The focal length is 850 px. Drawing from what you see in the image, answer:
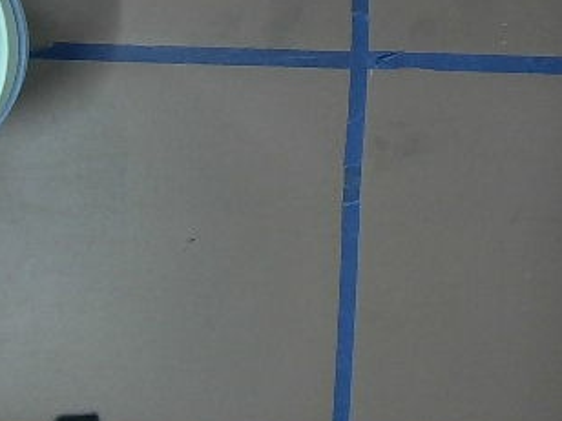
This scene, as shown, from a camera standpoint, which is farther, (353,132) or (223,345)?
(223,345)

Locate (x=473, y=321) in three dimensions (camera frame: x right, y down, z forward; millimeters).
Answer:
(115, 66, 514)

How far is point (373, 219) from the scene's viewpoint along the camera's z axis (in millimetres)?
501

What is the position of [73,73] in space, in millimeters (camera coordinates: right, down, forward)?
(-119, -79, 485)

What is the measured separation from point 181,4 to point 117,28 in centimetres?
3.9

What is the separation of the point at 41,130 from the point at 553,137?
11.70 inches

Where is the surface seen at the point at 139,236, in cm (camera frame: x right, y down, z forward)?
(-8.3, 1.5, 50.7)

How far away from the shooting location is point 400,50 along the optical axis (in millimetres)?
476

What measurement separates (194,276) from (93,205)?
73mm

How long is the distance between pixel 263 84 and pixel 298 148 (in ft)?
0.14

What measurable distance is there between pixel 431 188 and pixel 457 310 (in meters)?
0.08

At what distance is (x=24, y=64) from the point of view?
0.44 metres

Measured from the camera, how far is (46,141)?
19.48 inches

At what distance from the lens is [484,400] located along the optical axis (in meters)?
0.53

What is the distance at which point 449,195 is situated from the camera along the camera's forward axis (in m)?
0.50

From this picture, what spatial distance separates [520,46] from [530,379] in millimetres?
201

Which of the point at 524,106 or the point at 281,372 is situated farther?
the point at 281,372

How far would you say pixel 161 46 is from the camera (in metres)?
0.48

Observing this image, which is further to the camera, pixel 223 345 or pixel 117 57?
pixel 223 345

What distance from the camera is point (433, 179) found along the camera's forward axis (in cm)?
49.4

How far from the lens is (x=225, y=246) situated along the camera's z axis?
50.7 cm
